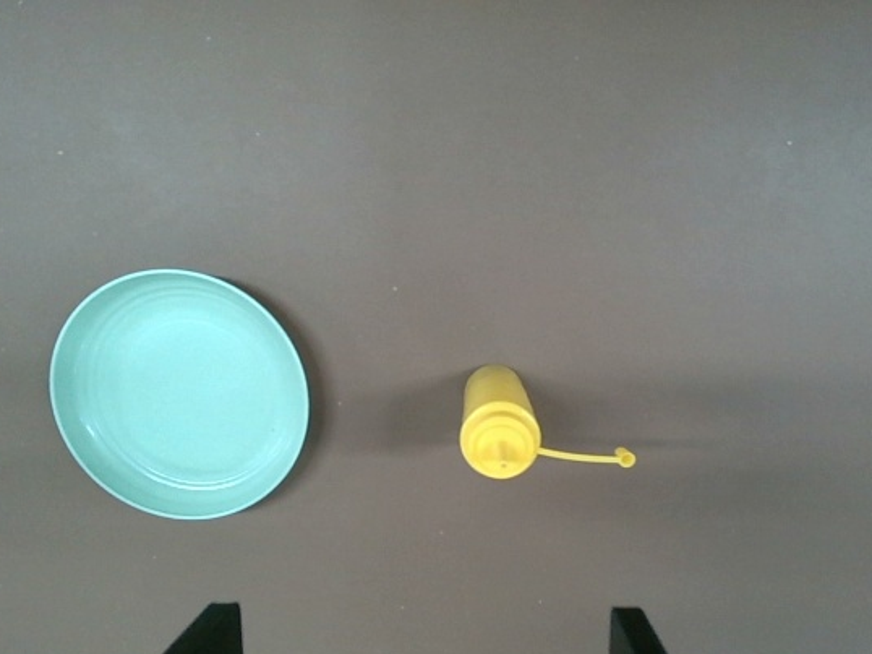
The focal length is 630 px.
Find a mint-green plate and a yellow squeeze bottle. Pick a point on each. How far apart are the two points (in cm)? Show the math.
Mint-green plate: at (182, 396), depth ≈ 50.0 cm
Yellow squeeze bottle: at (503, 447), depth ≈ 35.6 cm
Offset across the image ≈ 25.1 cm
Depth offset = 50.0 − 35.6 = 14.4 cm
Straight-line distance = √(offset across the image² + depth offset²) = √(25.1² + 14.4²) = 28.9 cm
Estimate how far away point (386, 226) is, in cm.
47.6
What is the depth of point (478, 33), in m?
0.446
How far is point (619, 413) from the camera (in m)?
0.508
